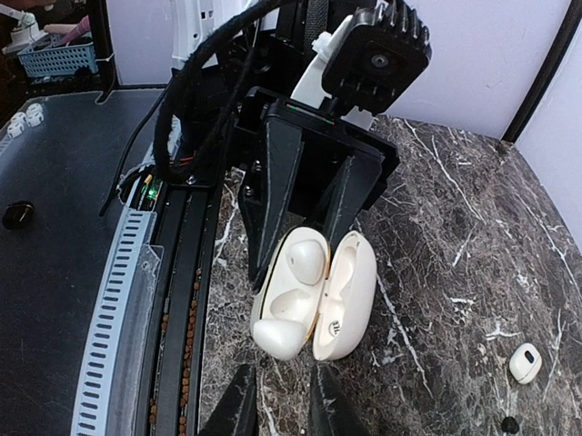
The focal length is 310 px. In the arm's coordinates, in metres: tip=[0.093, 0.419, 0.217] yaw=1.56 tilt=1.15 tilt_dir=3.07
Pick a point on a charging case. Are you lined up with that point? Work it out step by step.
Charging case: pixel (320, 297)
Going straight down, the gripper lands at: (254, 415)
Gap right in the image ≈ 0.015 m
Gap up in the image ≈ 0.033 m
Image right, in the arm's axes = (cos(yaw), sin(yaw)) = (cos(1.56), sin(1.56)) = (0.011, 1.000)
Image up, in the arm's axes = (-sin(yaw), cos(yaw)) = (-1.000, 0.011)
Move = gap right × image right + gap up × image up = 0.015 × (0.011, 1.000) + 0.033 × (-1.000, 0.011) = (-0.033, 0.015) m
Goal = tip + move = (0.093, 0.419) + (-0.033, 0.015) = (0.060, 0.434) m
Distance to move = √((-0.033)² + 0.015²) = 0.036 m
Lined up (within 0.02 m)? 0.036 ≥ 0.02, so no
